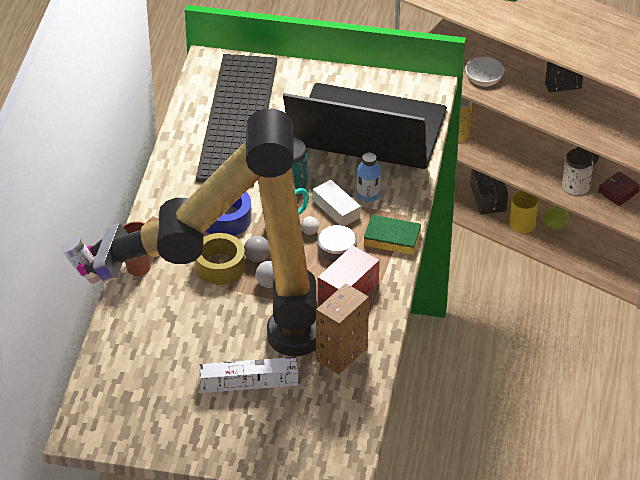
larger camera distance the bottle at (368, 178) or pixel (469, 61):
pixel (469, 61)
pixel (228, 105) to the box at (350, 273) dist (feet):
2.1
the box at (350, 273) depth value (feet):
13.4
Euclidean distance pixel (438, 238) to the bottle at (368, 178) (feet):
2.5
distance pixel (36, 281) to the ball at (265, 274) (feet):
1.6
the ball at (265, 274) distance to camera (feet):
13.4
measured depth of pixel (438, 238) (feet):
16.4
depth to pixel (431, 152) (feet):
14.5
